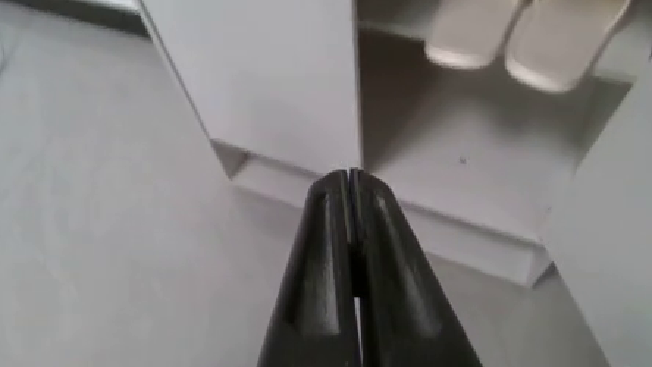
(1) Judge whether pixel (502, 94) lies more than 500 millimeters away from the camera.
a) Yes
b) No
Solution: a
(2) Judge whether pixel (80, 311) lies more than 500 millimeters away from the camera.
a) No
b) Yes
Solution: b
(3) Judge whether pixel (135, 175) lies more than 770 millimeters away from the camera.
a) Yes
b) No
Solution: a
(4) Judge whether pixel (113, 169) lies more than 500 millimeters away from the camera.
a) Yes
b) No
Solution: a
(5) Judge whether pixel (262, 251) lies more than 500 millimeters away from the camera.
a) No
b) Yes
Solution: b
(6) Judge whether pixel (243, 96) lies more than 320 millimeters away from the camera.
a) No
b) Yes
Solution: b
